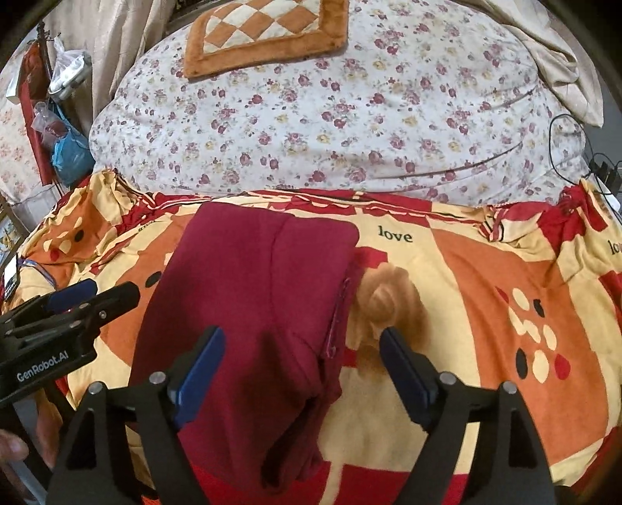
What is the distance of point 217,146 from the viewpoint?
0.464 metres

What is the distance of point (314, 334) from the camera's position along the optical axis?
0.510 ft

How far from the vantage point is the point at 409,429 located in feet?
0.476

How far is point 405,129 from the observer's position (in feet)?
1.212

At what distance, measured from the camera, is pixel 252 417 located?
0.129 meters

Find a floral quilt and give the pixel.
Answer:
(330, 115)

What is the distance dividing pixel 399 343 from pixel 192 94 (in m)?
0.663

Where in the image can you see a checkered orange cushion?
(264,34)

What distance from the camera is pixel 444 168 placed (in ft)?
1.176

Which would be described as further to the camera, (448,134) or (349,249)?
(448,134)

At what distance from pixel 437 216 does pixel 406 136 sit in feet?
0.529

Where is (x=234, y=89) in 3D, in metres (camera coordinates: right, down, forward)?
(-0.151, -0.402, 0.419)

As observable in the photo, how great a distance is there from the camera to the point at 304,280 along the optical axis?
184mm

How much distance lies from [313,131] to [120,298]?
42.9cm

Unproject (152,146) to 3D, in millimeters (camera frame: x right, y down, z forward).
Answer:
(-416, -334, 511)

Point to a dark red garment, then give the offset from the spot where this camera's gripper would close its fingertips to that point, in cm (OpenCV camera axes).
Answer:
(253, 280), offset (-4.1, -2.4, 6.7)

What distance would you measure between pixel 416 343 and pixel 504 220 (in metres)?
0.305

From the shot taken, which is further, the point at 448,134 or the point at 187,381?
the point at 448,134

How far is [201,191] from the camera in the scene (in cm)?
51.2

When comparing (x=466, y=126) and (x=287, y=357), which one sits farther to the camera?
(x=466, y=126)
